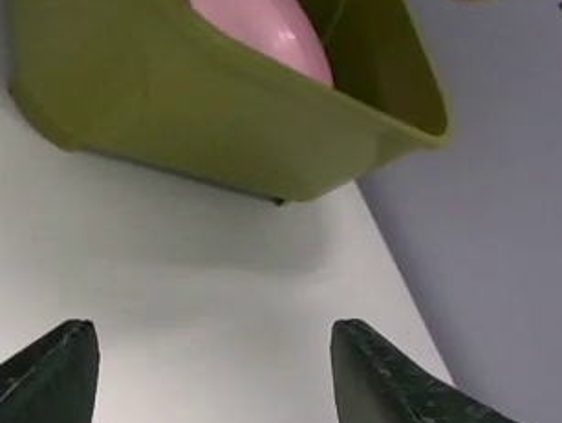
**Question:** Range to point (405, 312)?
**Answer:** 79.2 centimeters

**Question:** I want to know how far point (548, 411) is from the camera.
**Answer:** 77.5 centimeters

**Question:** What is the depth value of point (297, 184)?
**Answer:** 64.8 centimeters

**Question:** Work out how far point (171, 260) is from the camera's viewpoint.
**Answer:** 54.8 centimeters

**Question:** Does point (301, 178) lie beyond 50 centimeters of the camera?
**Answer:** yes

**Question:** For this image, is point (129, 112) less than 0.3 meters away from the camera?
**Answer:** no

